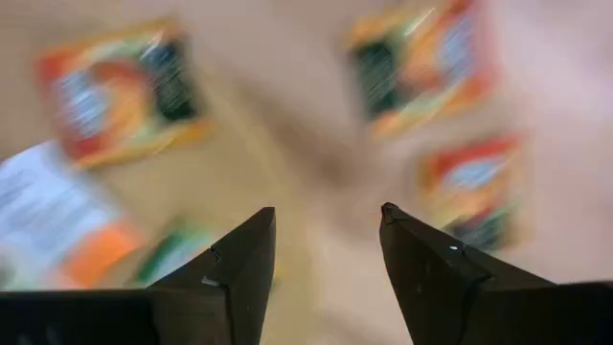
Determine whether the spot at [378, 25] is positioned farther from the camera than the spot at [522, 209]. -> Nope.
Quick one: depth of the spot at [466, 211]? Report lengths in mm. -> 198 mm.
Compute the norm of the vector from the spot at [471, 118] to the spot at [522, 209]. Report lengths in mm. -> 73 mm.
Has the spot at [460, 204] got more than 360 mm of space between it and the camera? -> Nope.
